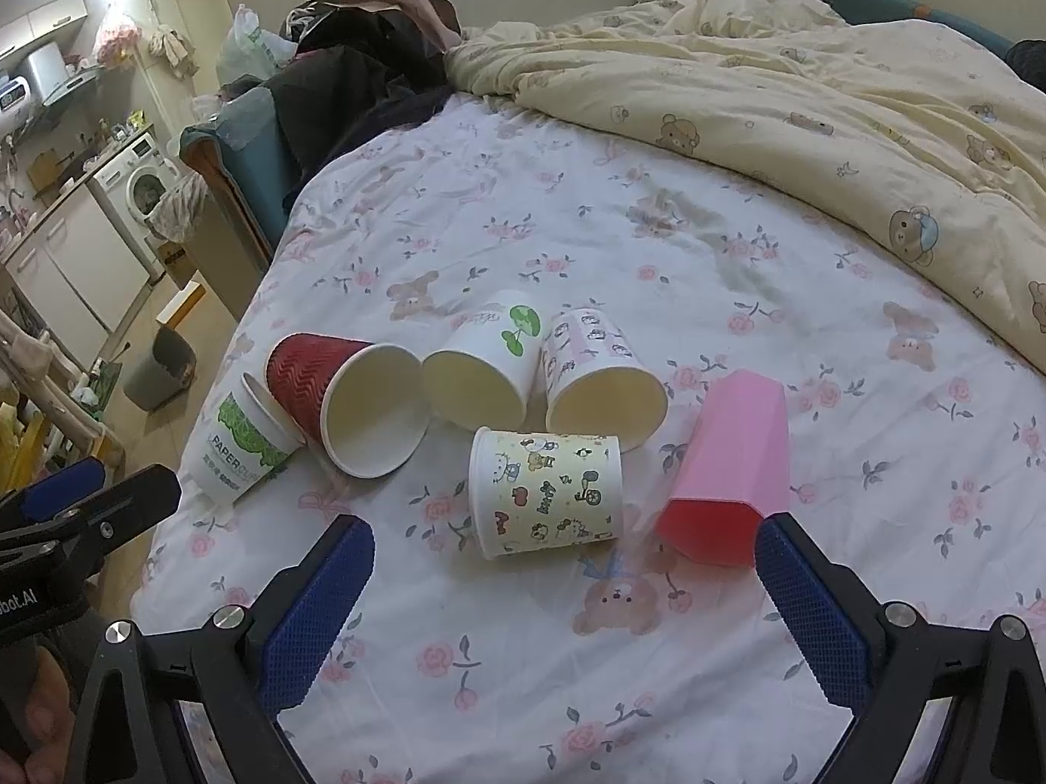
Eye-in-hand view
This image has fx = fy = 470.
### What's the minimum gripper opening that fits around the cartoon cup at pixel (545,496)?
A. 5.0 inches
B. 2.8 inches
B. 2.8 inches

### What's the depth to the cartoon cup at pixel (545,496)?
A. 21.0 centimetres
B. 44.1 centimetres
A. 21.0 centimetres

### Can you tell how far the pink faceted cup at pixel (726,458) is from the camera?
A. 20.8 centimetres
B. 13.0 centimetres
A. 20.8 centimetres

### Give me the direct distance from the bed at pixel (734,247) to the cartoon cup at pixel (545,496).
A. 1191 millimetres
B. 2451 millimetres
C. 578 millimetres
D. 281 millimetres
D. 281 millimetres

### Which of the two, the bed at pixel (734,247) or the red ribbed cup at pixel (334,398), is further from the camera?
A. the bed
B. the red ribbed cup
A. the bed

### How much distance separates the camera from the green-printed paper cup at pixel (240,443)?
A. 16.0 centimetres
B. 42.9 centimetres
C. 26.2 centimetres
C. 26.2 centimetres

